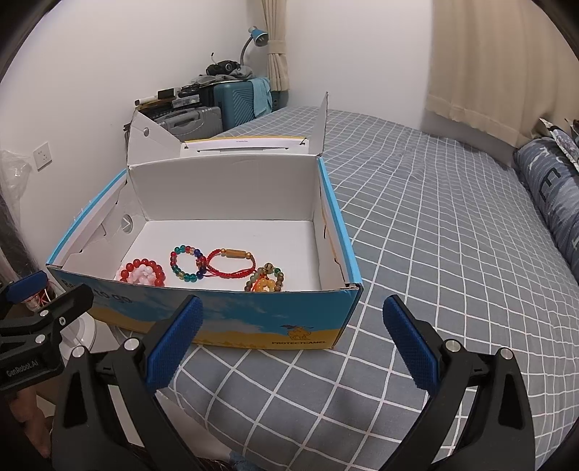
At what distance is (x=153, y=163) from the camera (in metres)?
0.297

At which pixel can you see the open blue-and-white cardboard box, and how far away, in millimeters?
(253, 319), 163 millimeters

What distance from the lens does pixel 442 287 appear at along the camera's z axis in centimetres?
26.9

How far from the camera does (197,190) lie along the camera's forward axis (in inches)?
13.19

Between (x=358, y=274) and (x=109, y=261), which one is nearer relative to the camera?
(x=358, y=274)

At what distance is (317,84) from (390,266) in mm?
1236

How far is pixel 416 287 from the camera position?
27.3cm

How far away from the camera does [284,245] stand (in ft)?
1.097

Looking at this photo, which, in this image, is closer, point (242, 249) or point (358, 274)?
point (358, 274)

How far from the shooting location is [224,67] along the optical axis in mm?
890

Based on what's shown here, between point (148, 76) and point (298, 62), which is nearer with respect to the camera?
point (148, 76)

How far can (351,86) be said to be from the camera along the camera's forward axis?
3.342 feet

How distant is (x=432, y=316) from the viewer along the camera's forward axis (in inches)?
9.22

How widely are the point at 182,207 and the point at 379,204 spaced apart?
1.289 ft

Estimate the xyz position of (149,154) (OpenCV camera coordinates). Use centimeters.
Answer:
(-29.8, -16.6, 36.2)

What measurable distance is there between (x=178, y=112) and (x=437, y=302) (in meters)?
1.117

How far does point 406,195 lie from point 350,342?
42.4 cm

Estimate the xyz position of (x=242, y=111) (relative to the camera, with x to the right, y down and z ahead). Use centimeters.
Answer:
(-27.8, -65.4, 102.0)
